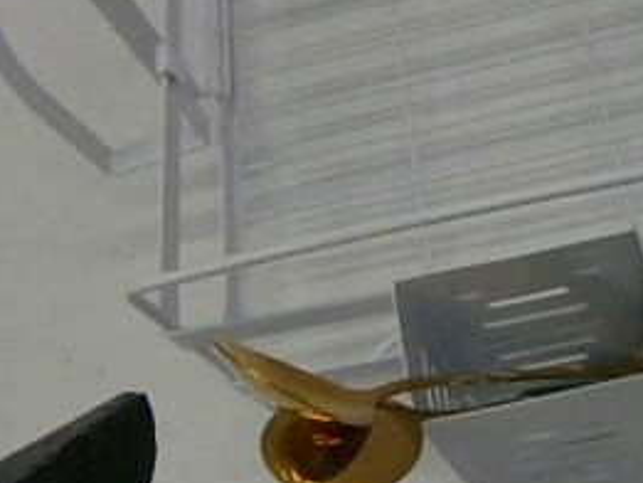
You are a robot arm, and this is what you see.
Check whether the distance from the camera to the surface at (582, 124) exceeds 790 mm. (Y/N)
N
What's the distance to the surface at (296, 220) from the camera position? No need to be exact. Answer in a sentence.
Measured from the camera, the surface at (296, 220) is 480 mm away.
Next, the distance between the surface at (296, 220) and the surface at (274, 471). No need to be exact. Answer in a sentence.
The distance of the surface at (296, 220) from the surface at (274, 471) is about 231 mm.
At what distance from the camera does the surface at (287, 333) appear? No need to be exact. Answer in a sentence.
The camera is separated from the surface at (287, 333) by 451 mm.
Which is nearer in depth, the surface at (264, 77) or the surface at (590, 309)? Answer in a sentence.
Between the surface at (264, 77) and the surface at (590, 309), the one more in the foreground is the surface at (590, 309).
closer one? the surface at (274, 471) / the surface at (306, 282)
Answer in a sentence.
Of the surface at (306, 282) and the surface at (274, 471), the one nearer the lens is the surface at (274, 471).
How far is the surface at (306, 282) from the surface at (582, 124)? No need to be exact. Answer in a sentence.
A straight line from the surface at (306, 282) to the surface at (582, 124) would be 150 mm long.
